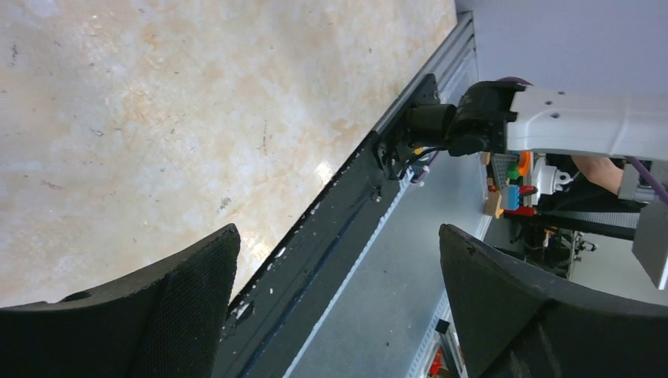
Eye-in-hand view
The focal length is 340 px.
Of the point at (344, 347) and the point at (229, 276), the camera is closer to the point at (229, 276).
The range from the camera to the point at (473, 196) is 83cm.
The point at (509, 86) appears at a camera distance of 41cm.
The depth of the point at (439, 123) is 46cm.
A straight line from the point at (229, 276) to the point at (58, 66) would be 16cm long.
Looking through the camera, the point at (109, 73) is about 21cm away.
